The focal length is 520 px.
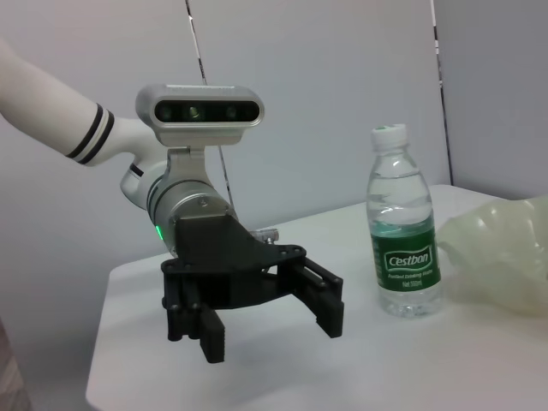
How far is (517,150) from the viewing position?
0.769 metres

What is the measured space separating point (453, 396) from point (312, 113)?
0.598 metres

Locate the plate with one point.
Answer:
(497, 257)

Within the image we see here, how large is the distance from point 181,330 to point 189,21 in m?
0.638

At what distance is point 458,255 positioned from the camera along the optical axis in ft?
1.594

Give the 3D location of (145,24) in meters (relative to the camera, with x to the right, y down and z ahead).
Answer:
(-0.205, -0.279, 0.801)

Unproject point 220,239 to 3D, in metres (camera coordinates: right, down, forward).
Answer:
(-0.041, 0.022, 0.355)

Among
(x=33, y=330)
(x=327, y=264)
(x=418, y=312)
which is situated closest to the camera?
(x=418, y=312)

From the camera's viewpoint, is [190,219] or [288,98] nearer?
[190,219]

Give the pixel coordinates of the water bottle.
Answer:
(402, 231)

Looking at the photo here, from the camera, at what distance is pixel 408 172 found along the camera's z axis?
0.466 meters

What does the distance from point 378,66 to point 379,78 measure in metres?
0.020

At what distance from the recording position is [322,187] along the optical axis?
921 millimetres

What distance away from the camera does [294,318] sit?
0.536m

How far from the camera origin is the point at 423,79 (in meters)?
0.912

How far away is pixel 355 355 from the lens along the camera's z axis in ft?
1.464

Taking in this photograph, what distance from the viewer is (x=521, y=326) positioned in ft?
1.449

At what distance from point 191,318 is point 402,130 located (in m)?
0.261
